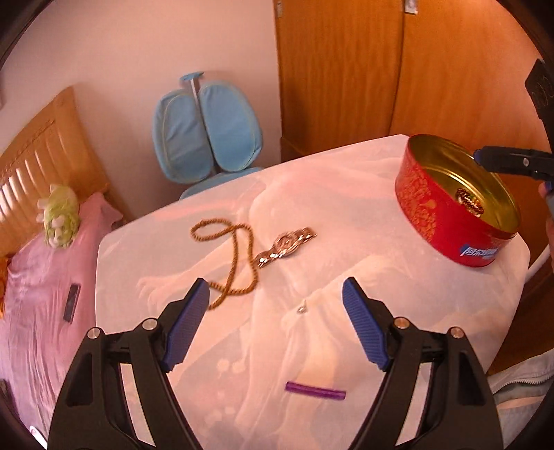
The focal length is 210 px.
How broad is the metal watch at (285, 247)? 28 millimeters.
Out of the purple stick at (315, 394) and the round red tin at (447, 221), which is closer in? The purple stick.
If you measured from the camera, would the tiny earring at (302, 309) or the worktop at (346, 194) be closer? The tiny earring.
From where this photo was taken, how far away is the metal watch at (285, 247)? 264 millimeters.
